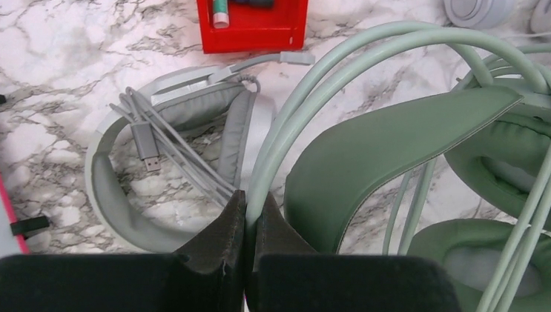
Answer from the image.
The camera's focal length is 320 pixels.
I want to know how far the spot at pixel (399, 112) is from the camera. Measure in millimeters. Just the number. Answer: 145
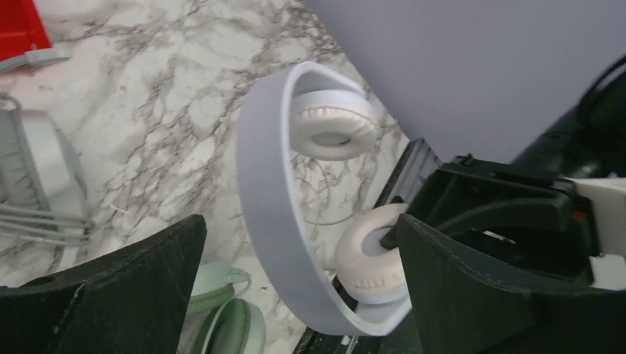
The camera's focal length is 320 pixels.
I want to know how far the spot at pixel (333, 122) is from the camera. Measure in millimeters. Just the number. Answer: 220
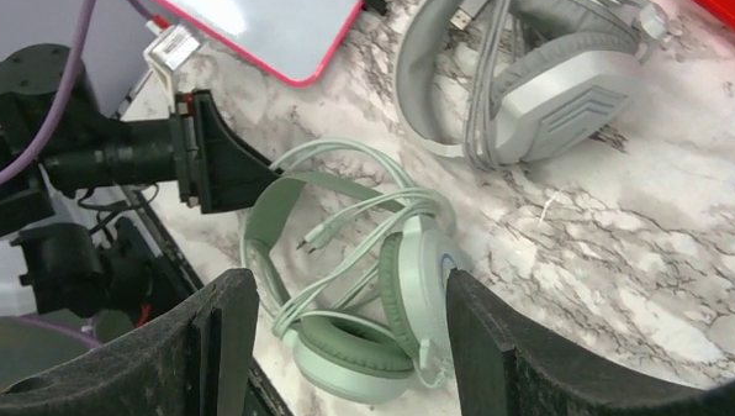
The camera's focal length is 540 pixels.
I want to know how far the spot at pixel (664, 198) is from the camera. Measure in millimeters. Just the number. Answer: 402
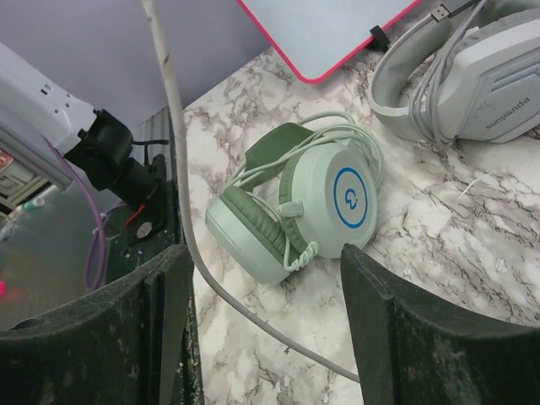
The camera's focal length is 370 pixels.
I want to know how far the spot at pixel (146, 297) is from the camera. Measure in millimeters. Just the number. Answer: 94
